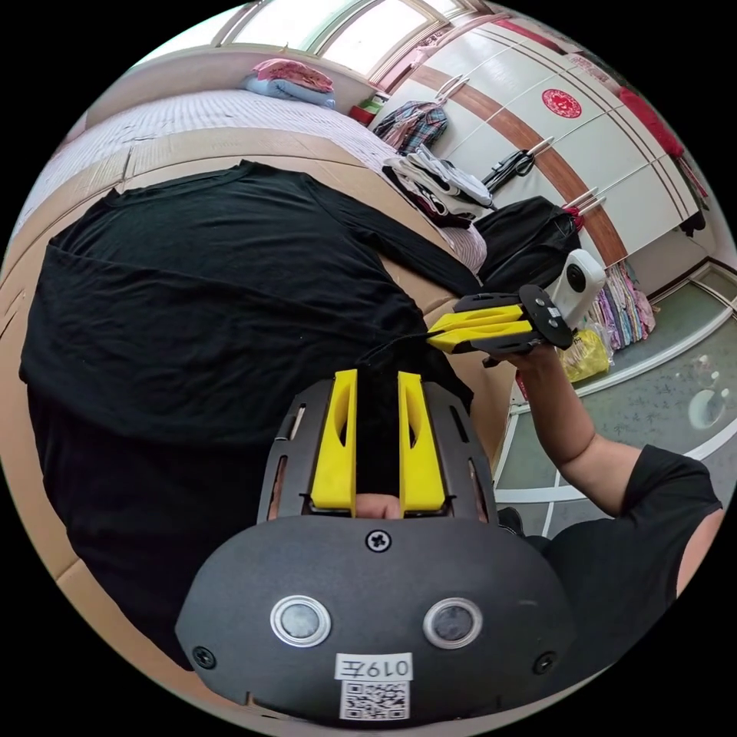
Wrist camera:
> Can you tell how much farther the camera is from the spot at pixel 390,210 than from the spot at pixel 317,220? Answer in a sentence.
The spot at pixel 390,210 is 172 mm farther back.
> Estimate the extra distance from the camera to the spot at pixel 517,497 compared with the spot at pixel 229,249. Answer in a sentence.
It's 1005 mm deeper.
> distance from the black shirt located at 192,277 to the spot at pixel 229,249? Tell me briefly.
approx 65 mm
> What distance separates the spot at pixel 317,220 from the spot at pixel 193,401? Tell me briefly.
About 340 mm, straight-line.
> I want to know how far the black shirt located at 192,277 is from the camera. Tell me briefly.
Looks like 179 mm.
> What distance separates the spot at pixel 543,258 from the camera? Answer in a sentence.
It's 1300 mm away.
